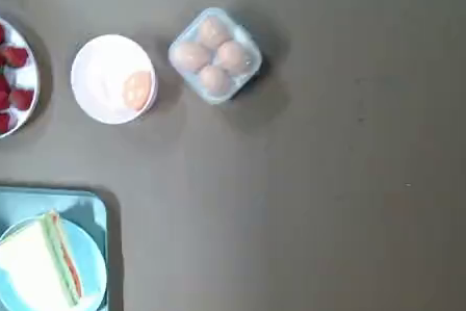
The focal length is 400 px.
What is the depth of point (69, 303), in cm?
61.2
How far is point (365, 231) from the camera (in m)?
0.61
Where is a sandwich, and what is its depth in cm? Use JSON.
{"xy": [35, 255], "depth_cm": 56.8}
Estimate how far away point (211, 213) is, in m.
0.62
